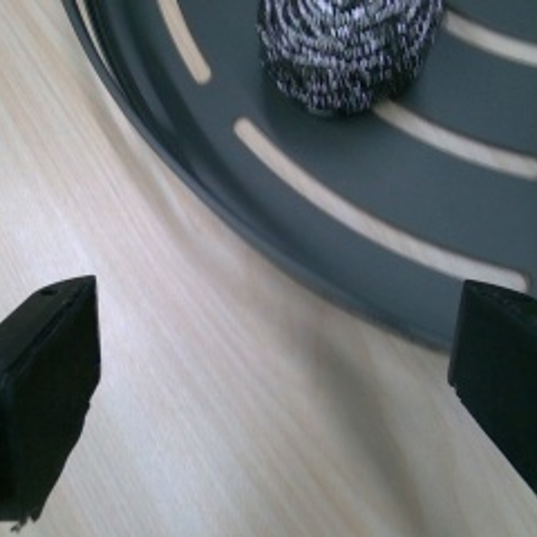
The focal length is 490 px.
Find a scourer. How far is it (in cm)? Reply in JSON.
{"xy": [347, 43], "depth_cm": 14.6}
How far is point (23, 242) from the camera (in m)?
0.197
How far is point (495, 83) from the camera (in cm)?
17.2
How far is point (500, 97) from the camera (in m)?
0.171
